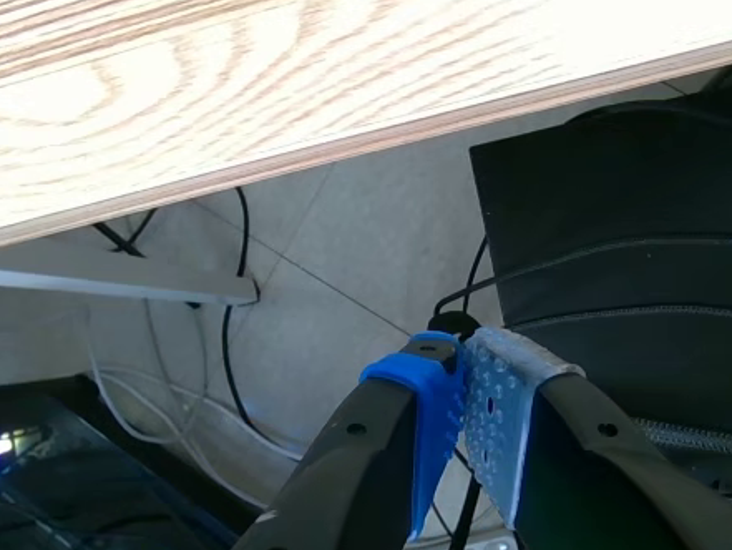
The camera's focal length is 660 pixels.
From the viewpoint of this photo, the point at (346, 54) is 16cm away.
The photo places the point at (661, 341) at a depth of 35cm.
In camera coordinates, the point at (610, 10) has a depth of 15cm.
The range from the camera to the point at (22, 545) is 72cm.
